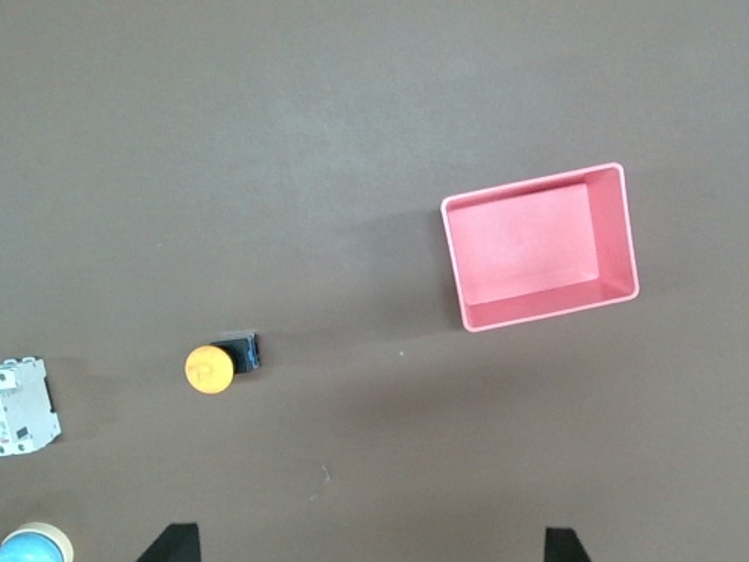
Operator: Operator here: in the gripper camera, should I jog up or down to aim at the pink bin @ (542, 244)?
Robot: up
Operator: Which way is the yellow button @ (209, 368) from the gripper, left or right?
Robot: left
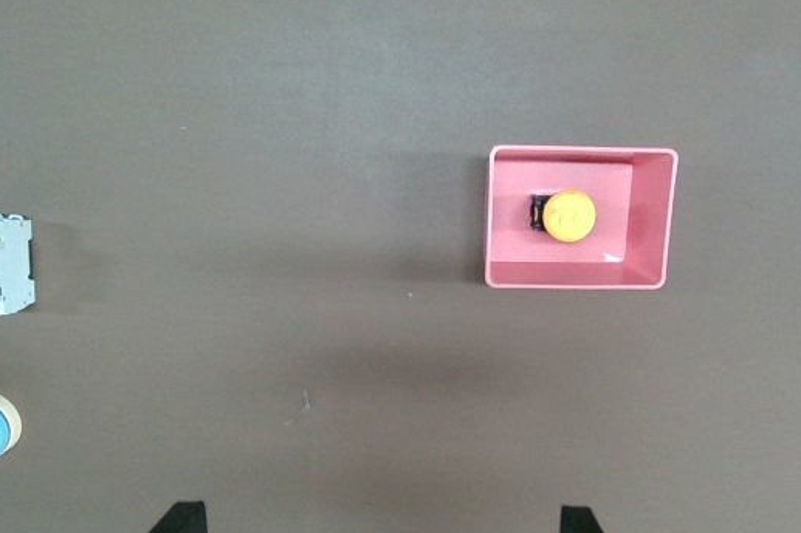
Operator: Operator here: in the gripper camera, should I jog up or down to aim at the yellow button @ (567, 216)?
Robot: up
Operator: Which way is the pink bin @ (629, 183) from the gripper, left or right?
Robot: right
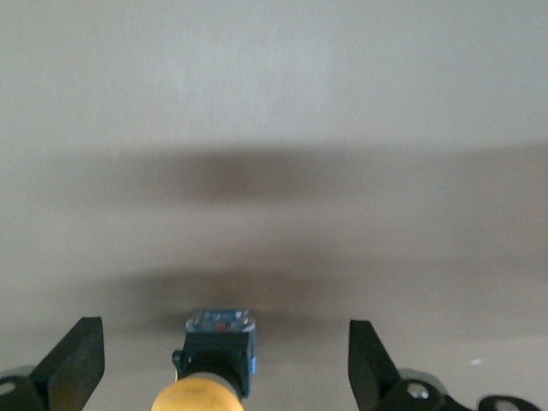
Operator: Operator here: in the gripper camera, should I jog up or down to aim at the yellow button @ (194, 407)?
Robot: down
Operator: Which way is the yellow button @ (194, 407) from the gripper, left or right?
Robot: left
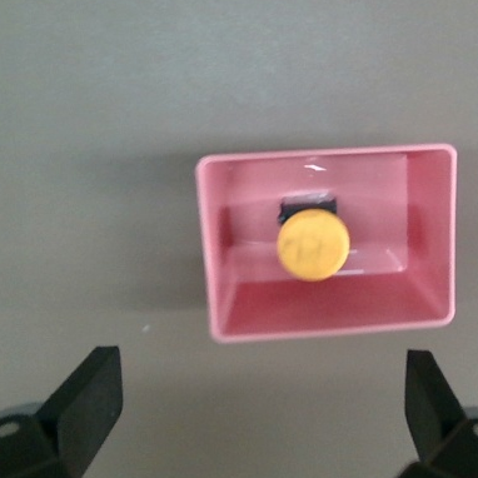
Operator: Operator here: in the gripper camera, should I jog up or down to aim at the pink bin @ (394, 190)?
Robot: up
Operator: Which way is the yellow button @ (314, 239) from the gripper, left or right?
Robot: right
